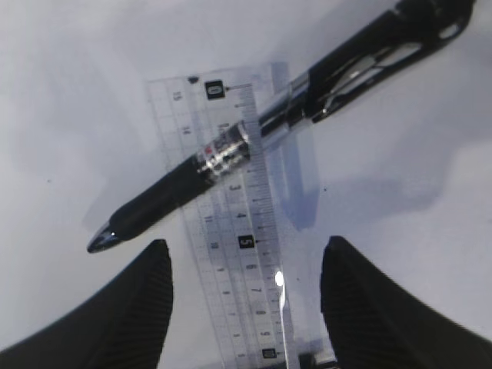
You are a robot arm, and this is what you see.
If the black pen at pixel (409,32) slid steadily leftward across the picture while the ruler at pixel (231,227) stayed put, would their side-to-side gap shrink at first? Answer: Yes
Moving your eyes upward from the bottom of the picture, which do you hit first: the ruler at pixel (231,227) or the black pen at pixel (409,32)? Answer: The ruler
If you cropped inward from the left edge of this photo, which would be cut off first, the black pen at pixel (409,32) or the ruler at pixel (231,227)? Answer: The ruler
